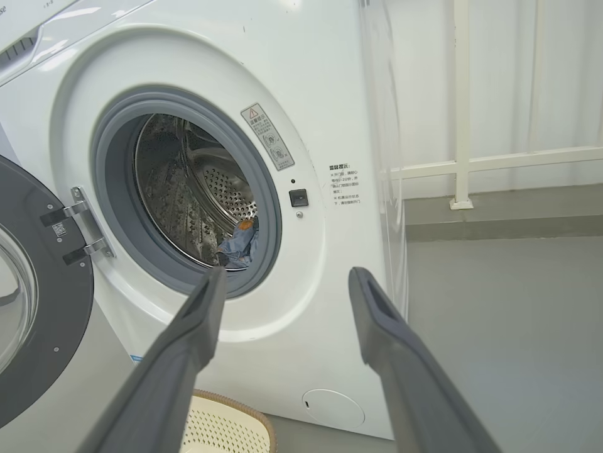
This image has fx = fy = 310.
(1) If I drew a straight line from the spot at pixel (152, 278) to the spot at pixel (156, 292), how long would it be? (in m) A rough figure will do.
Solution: 0.03 metres
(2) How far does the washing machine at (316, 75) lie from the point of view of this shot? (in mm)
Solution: 286 millimetres
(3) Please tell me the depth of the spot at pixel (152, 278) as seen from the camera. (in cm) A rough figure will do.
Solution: 51 centimetres
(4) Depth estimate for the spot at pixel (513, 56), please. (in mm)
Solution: 859 millimetres
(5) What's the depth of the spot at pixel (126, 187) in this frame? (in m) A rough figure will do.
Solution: 0.48 metres
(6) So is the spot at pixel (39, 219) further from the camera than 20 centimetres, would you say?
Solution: Yes
